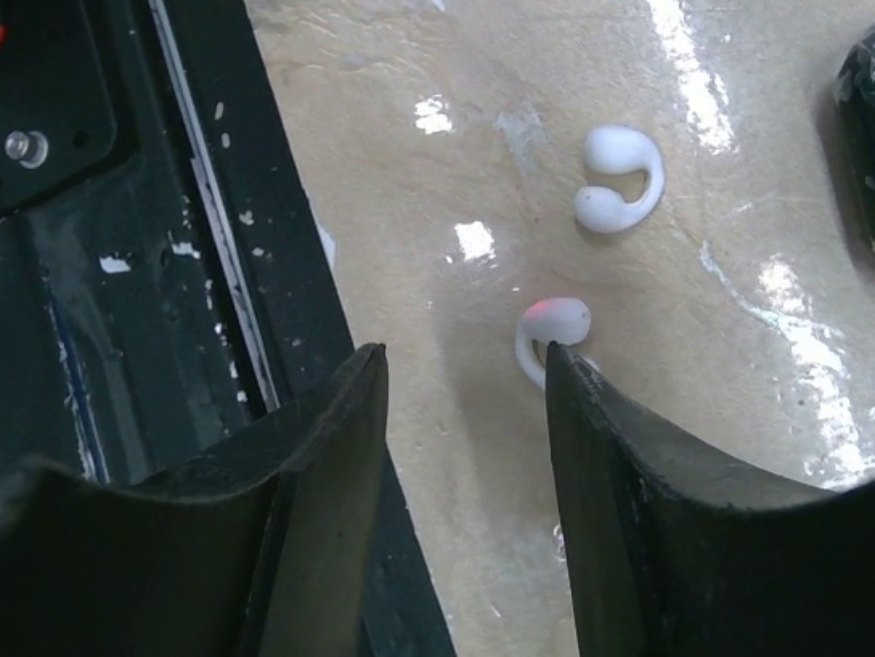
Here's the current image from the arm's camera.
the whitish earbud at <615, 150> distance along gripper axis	4.8 centimeters
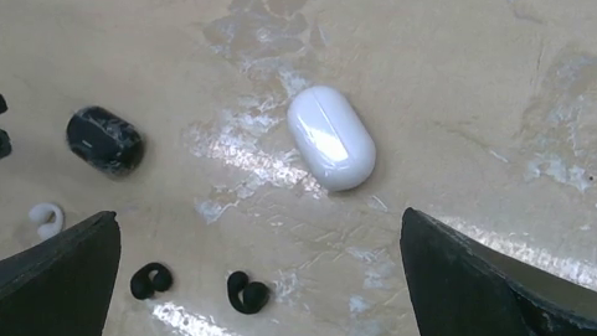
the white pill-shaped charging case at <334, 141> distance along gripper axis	10.3 centimeters
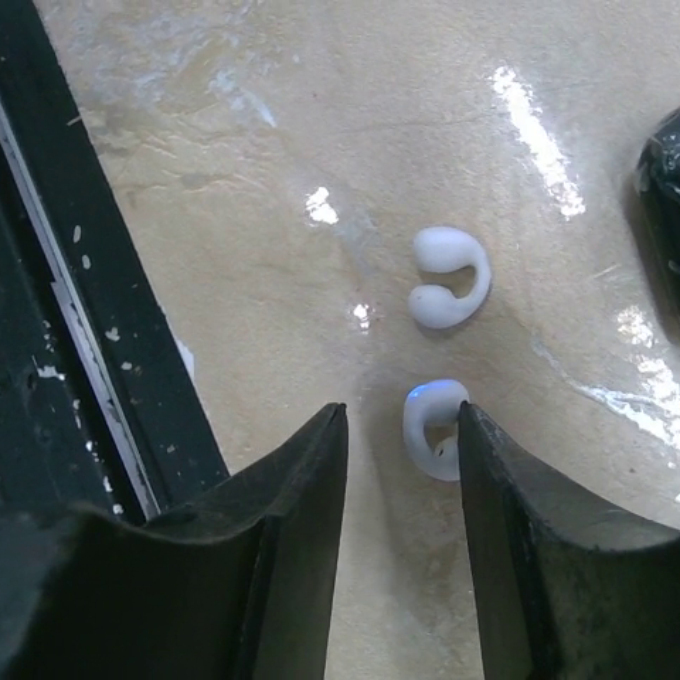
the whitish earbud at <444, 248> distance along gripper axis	3.8 centimeters
